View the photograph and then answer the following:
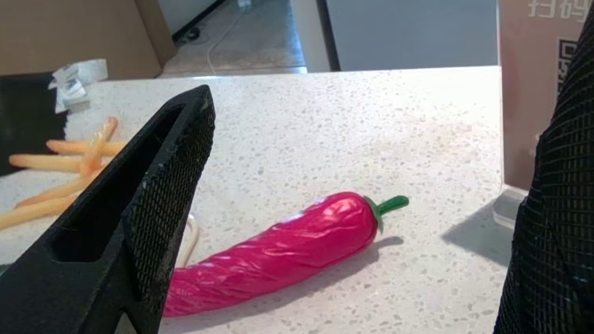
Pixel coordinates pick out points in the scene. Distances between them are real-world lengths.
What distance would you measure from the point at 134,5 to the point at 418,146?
2606mm

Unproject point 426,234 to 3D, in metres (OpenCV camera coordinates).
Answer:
(0.070, 0.037, 0.276)

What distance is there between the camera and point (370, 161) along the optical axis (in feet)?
1.12

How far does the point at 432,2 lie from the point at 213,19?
206.4 centimetres

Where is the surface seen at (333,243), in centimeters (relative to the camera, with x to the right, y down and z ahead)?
(1.9, 3.8, 25.7)

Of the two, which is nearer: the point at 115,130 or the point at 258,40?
the point at 115,130

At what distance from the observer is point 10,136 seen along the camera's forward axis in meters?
0.49

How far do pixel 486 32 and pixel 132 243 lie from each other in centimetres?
164.4

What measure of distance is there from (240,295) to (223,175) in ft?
0.41

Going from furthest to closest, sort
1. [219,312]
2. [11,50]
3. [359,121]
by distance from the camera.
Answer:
1. [11,50]
2. [359,121]
3. [219,312]

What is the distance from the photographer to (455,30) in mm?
1586

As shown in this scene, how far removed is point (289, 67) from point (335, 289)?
2328 millimetres

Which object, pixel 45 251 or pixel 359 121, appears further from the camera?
pixel 359 121

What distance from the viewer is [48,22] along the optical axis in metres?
2.22

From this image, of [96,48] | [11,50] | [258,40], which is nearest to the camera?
[11,50]

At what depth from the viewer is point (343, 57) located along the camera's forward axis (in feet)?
5.88

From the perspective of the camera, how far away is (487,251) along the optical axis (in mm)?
255

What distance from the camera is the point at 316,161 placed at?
356 millimetres

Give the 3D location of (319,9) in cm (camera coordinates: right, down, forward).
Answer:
(7.9, -52.5, 170.4)

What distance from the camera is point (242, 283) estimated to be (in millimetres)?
256

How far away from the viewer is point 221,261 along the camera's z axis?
0.850ft

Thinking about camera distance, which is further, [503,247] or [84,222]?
[503,247]

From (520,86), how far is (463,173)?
0.09 meters
